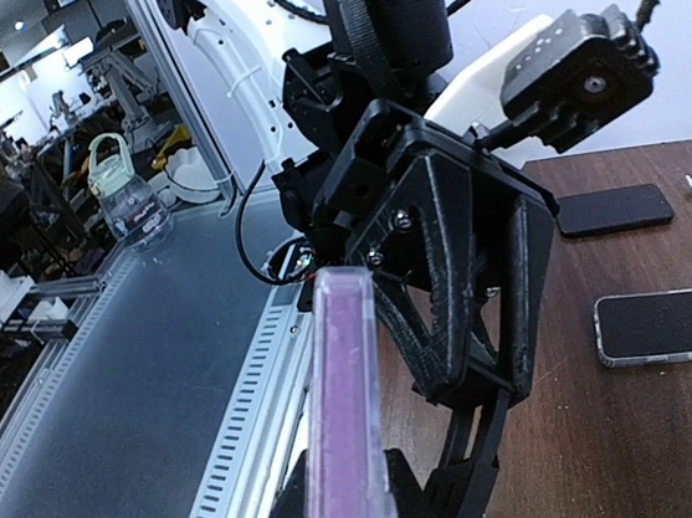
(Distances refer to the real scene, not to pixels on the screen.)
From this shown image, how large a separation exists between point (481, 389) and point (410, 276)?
5.8cm

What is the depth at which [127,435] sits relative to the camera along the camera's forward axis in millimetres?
417

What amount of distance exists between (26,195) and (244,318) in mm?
2568

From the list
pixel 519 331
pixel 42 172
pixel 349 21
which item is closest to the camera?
pixel 519 331

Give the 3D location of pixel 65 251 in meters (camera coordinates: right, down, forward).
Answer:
(-2.229, -0.038, 2.848)

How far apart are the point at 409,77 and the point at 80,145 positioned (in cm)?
384.4

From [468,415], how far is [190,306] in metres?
0.504

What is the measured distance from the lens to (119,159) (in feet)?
2.149

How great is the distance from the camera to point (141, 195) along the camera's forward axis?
695mm

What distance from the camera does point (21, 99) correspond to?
266.0 centimetres

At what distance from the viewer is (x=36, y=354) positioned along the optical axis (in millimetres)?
611

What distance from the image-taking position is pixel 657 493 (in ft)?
0.714

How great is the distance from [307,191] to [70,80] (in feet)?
13.265

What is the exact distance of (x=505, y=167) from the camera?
6.69 inches

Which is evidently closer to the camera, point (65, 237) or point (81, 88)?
point (65, 237)

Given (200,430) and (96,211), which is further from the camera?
(96,211)

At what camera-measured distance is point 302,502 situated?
0.229 feet

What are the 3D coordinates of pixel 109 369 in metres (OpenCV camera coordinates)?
(-0.330, 0.158, 0.516)

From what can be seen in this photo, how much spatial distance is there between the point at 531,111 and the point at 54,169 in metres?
3.996

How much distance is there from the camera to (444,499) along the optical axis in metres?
0.112

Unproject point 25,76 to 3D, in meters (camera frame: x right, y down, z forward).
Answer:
(-2.816, -1.563, 2.706)

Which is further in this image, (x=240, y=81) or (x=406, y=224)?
(x=240, y=81)

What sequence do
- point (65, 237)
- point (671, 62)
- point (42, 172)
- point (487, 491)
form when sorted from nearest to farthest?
1. point (487, 491)
2. point (671, 62)
3. point (42, 172)
4. point (65, 237)
